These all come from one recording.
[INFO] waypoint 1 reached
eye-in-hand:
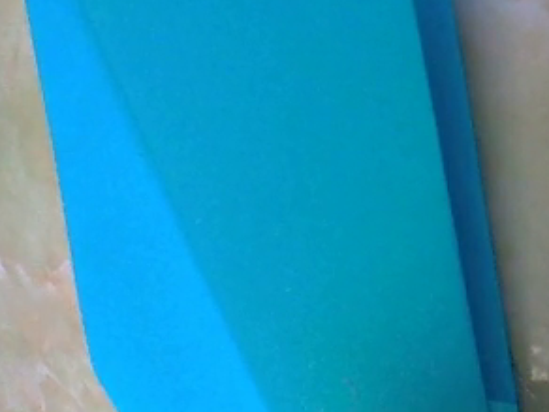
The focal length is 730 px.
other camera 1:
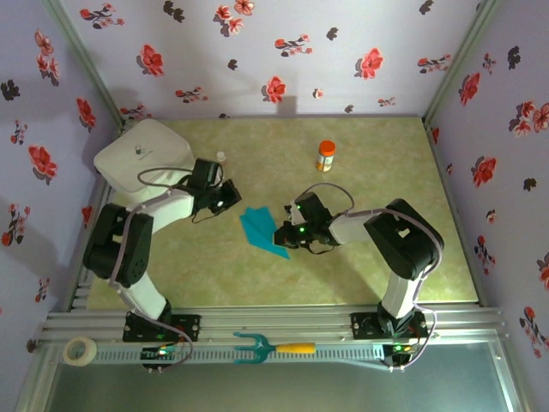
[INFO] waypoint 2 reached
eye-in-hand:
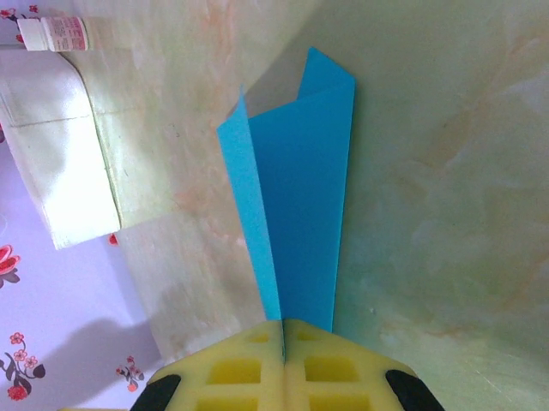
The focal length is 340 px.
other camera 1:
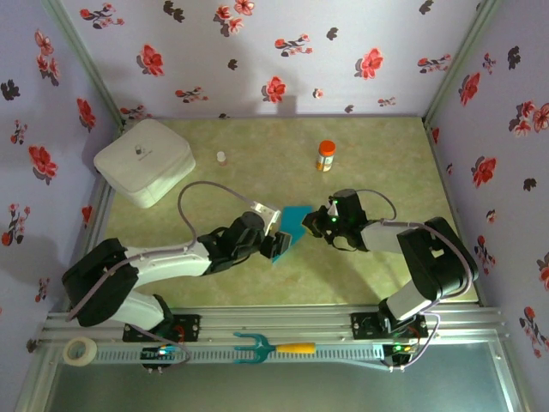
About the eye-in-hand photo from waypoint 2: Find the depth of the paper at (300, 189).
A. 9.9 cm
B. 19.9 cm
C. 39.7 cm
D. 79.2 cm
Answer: A
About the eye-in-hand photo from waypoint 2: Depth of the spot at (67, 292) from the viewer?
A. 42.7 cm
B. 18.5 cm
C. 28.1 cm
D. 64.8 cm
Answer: D
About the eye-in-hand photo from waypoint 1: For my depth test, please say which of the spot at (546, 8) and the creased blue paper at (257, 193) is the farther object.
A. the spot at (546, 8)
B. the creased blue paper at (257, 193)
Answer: B
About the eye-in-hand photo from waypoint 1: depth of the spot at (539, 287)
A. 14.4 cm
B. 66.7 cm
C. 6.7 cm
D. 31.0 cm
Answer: C
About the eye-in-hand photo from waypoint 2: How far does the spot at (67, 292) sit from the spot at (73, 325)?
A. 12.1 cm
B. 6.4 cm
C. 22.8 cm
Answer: B
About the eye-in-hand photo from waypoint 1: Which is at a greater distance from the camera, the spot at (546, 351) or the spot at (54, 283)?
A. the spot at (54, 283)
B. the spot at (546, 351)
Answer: A
